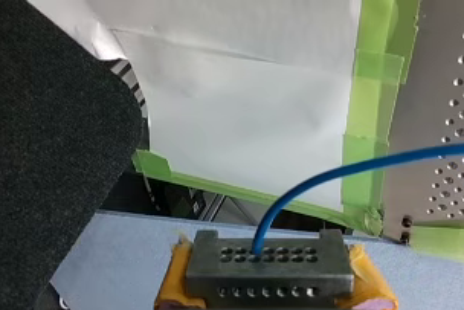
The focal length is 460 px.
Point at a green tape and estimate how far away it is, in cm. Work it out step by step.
Position in the image: (452, 243)
Opposite edges: (446, 257), (453, 224)
Apparent size = √((453 − 446)² + (257 − 224)²) = 34 px
Real size ≈ 3.7 cm
Depth = focal length × real size / apparent size = 460 × 3.7 / 34 = 50.1 cm
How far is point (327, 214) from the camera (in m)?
0.555
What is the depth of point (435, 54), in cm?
34.6
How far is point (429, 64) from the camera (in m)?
0.356
